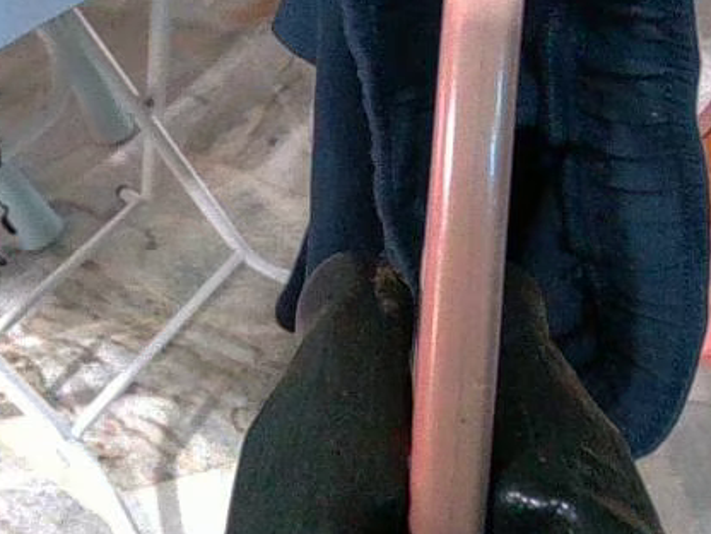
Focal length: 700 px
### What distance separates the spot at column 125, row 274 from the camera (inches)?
44.5 inches

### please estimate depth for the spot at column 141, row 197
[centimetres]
109.4 centimetres

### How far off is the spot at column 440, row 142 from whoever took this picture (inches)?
2.5 inches

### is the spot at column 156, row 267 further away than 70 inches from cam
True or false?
False

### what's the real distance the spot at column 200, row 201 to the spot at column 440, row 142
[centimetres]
89.3 centimetres

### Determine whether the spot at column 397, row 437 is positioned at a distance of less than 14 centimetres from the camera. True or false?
True

